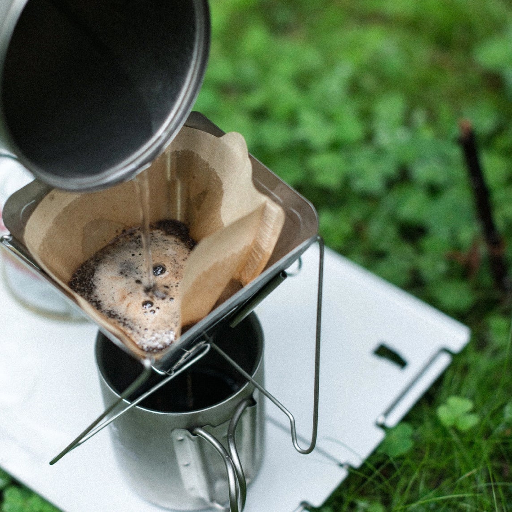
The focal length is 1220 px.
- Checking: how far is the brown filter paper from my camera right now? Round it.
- Around 0.59 metres.
